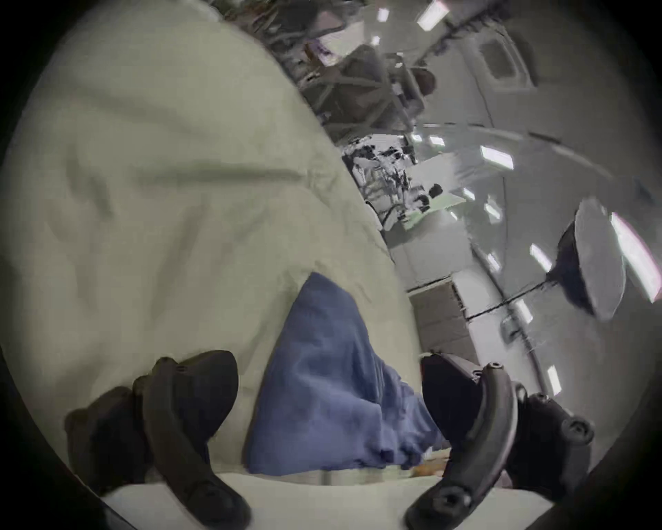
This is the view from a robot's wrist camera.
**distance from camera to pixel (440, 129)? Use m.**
5.48 metres.

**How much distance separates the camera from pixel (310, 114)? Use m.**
0.68 metres.

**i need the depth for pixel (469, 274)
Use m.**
6.81 metres.

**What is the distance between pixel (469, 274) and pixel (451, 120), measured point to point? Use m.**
6.19 metres.

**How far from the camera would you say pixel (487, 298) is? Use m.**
5.69 metres.

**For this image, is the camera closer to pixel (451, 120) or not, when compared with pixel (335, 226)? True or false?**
False.

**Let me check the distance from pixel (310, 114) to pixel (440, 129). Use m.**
7.80 metres.

